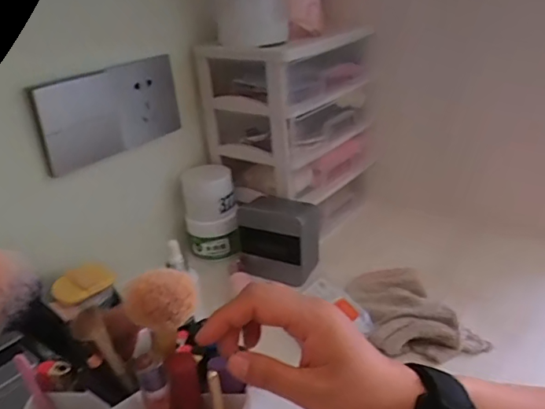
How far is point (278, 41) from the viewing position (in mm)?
570

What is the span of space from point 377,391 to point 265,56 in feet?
1.158

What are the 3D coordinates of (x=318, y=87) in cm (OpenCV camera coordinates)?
(5.4, -13.6, 56.5)

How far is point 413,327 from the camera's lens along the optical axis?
446 millimetres

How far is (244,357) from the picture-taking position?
285 mm

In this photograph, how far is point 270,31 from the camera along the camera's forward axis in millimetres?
559

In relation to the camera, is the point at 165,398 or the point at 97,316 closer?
the point at 97,316

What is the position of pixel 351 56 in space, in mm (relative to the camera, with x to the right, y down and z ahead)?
(92, -173, 565)

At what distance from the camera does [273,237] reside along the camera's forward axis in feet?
1.787

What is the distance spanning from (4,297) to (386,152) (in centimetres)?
54.8

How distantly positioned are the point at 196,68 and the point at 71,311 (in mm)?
307

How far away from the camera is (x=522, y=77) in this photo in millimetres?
539

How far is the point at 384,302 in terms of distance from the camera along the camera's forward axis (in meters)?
0.480

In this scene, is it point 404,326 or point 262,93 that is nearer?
point 404,326

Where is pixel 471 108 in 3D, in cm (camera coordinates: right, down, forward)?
(24.7, -12.0, 60.0)

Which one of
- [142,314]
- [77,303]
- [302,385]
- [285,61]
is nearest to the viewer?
[142,314]

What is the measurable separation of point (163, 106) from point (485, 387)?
425 mm

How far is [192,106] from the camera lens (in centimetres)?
58.8

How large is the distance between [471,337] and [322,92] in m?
0.309

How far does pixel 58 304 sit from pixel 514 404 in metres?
0.379

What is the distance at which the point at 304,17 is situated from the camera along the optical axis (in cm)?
58.0

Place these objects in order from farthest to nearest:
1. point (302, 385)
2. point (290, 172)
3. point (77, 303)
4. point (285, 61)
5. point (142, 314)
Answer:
point (290, 172), point (285, 61), point (77, 303), point (302, 385), point (142, 314)

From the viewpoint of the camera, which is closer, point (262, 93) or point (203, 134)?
point (262, 93)
